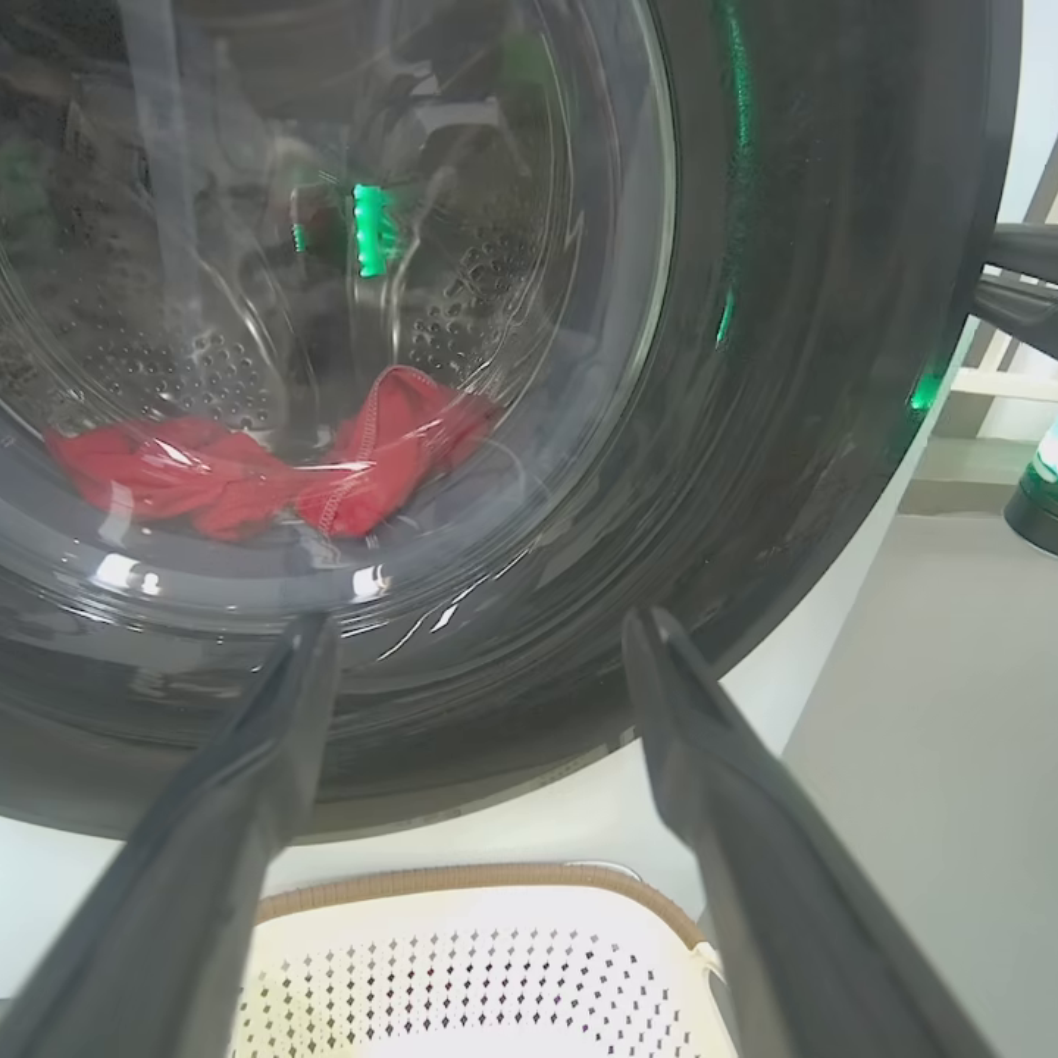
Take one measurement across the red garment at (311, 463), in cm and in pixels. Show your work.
Real size ≈ 19.4 cm
Edge pixels: (94, 505), (488, 430)
Size in the image = √((488 - 94)² + (505 - 430)²) = 401 px
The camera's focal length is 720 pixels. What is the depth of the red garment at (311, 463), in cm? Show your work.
Distance = focal length · real size / size in the image = 720 · 19.4 / 401 = 34.8 cm
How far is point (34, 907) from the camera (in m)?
0.393
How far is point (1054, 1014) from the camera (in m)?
0.541
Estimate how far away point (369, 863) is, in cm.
41.3
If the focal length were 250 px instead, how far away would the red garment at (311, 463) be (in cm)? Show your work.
Distance = focal length · real size / size in the image = 250 · 19.4 / 401 = 12.1 cm
